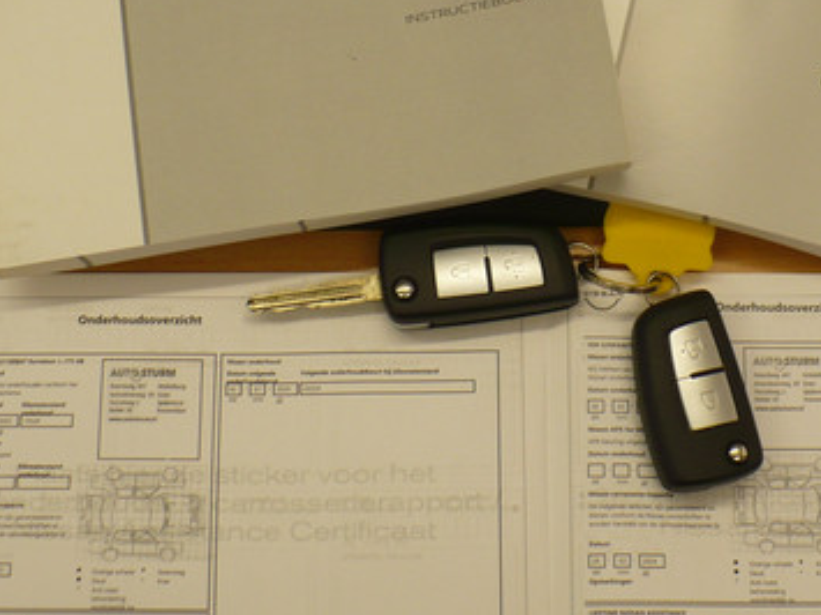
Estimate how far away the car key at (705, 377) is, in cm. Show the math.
Edge pixels: (663, 299), (717, 486)
Actual size: about 6.6 cm
Size in pixels = sqrt((717 - 663)^2 + (486 - 299)^2) = 195 px
Focal length: about 1580 px
Distance = focal length * actual size / size in pixels = 1580 * 6.6 / 195 = 53.5 cm
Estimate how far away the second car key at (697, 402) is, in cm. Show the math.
Edge pixels: (664, 298), (718, 486)
Actual size: about 6.6 cm
Size in pixels = sqrt((718 - 664)^2 + (486 - 298)^2) = 196 px
Distance = focal length * actual size / size in pixels = 1580 * 6.6 / 196 = 53.2 cm
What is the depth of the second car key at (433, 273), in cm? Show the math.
Edge pixels: (246, 301), (579, 279)
Actual size: about 11.4 cm
Size in pixels = sqrt((579 - 246)^2 + (301 - 279)^2) = 334 px
Distance = focal length * actual size / size in pixels = 1580 * 11.4 / 334 = 53.9 cm
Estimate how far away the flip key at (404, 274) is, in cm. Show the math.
Edge pixels: (248, 298), (578, 278)
Actual size: about 11.3 cm
Size in pixels = sqrt((578 - 248)^2 + (298 - 278)^2) = 331 px
Distance = focal length * actual size / size in pixels = 1580 * 11.3 / 331 = 53.9 cm
